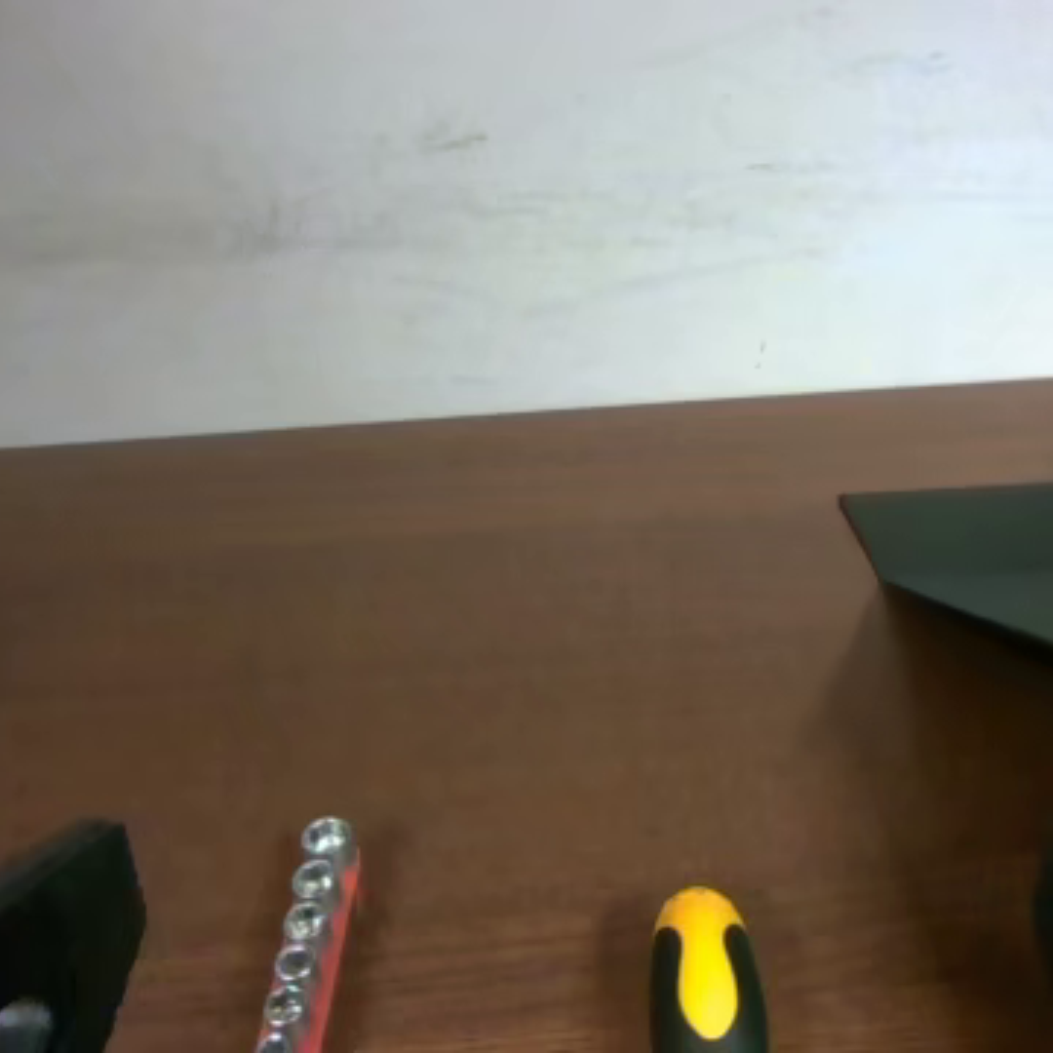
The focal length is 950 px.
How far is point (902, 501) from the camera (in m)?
0.495
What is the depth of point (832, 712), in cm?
36.2
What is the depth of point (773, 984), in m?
0.266
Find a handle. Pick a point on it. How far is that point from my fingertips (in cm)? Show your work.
Where the fingertips would meet: at (584, 865), depth ≈ 9.5 cm
Handle: at (703, 978), depth ≈ 23.4 cm
Forward = object depth − fingertip depth = 23.4 − 9.5 = 13.9 cm
Right of the fingertips ≈ 2.8 cm
Down from the fingertips ≈ 7.7 cm
Straight-line distance = √(forward² + right² + down²) = √(13.9² + 2.8² + 7.7²) = 16.1 cm
